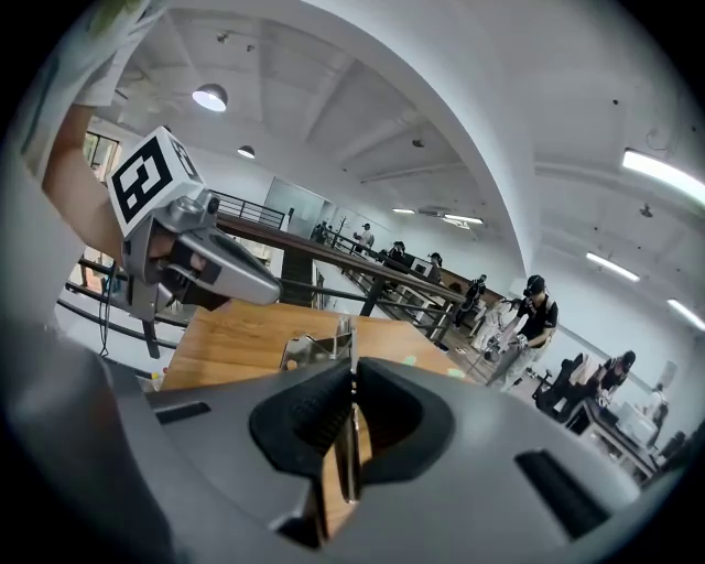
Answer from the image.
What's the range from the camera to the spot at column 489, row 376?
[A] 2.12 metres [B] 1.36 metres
[A]

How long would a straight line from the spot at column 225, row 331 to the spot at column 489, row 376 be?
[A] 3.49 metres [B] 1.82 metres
[A]

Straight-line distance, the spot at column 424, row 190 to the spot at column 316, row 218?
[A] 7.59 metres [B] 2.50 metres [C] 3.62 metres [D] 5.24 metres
[C]

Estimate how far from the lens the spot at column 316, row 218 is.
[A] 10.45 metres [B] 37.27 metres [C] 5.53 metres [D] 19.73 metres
[C]

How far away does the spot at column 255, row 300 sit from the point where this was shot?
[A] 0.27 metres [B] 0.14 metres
[B]

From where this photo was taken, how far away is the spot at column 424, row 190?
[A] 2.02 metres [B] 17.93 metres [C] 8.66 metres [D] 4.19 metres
[D]

